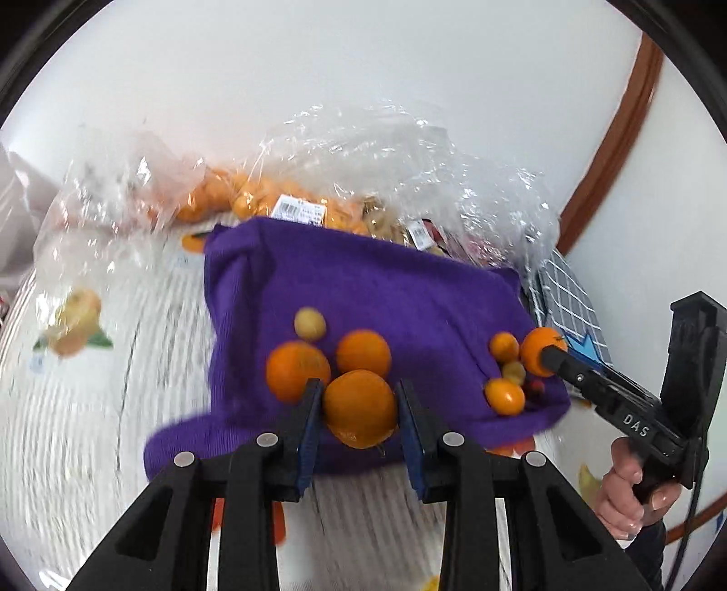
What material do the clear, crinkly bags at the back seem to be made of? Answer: Plastic
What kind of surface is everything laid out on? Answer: A white, textured tablecloth
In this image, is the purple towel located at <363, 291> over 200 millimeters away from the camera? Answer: Yes
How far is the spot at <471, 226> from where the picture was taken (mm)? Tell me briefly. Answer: About 382 millimeters.
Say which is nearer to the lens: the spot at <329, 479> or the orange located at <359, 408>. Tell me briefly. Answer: The orange located at <359, 408> is nearer.
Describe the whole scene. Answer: A black two-fingered gripper holds an orange in front of a purple cloth where more round fruits rest. Clear bags, some with orange fruit inside, sit behind the cloth on a pale covered table. On the right, a person's hand holds another black gripping device that has an orange fruit at its tip.
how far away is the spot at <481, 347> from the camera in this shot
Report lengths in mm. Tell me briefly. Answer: Close to 282 millimeters.
